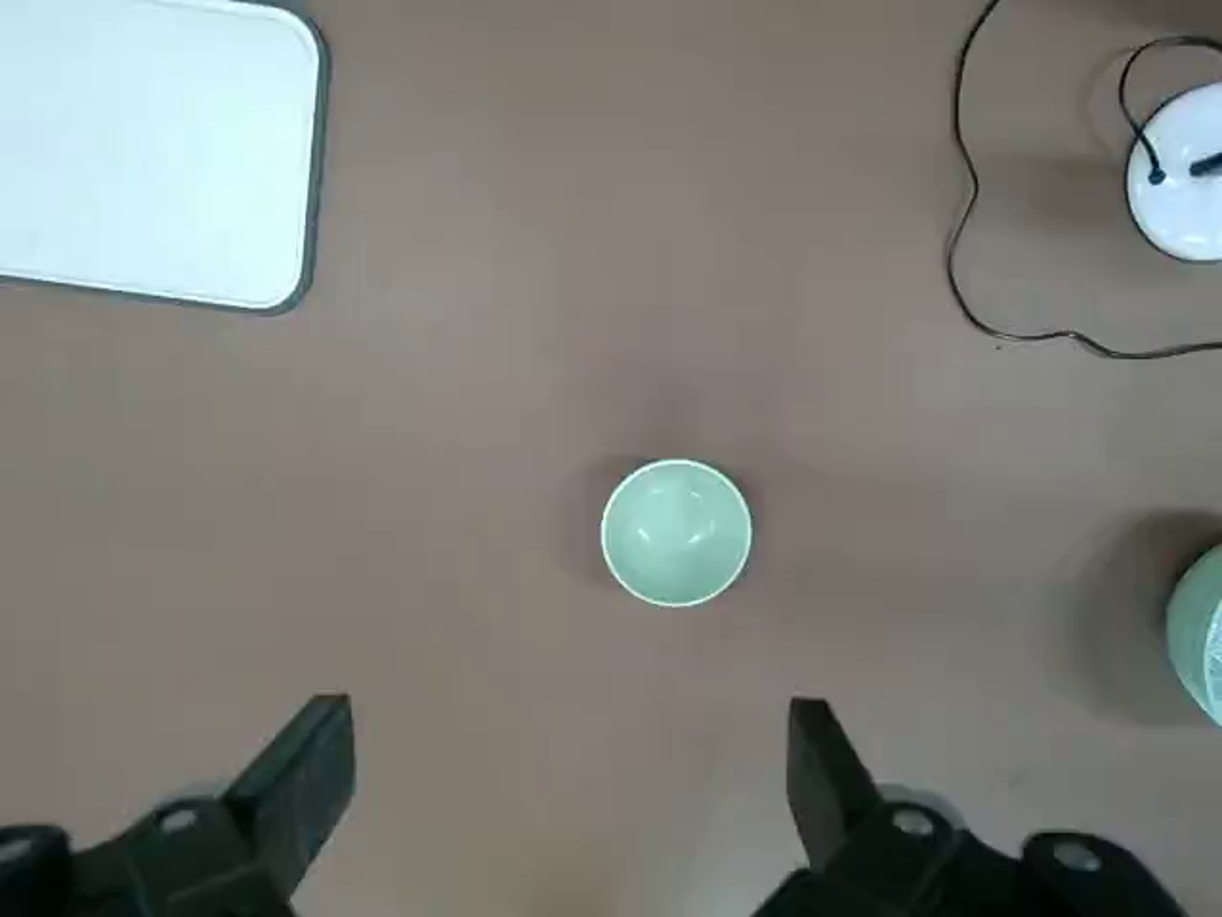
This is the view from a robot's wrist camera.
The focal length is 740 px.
1. Test: the small green bowl seen at (676, 516) width greater than 2 inches?
Yes.
